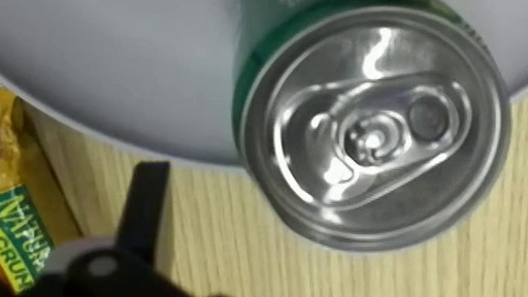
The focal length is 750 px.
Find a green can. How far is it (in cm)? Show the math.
Location: (371, 106)
Edge pixels: (260, 187), (443, 4)
Size in pixels = √((443 - 260)² + (187 - 4)²) = 259 px
Real size ≈ 5.2 cm
Depth = focal length × real size / size in pixels = 750 × 5.2 / 259 = 15.1 cm
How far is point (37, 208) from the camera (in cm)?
25.4
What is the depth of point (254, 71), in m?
0.151
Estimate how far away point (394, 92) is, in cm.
14.8
